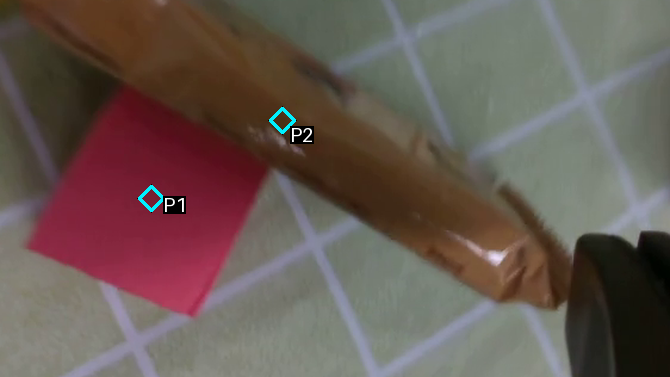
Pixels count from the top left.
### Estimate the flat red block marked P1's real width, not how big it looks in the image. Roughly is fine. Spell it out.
three centimetres

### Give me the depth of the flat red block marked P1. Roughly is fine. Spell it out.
fourteen centimetres

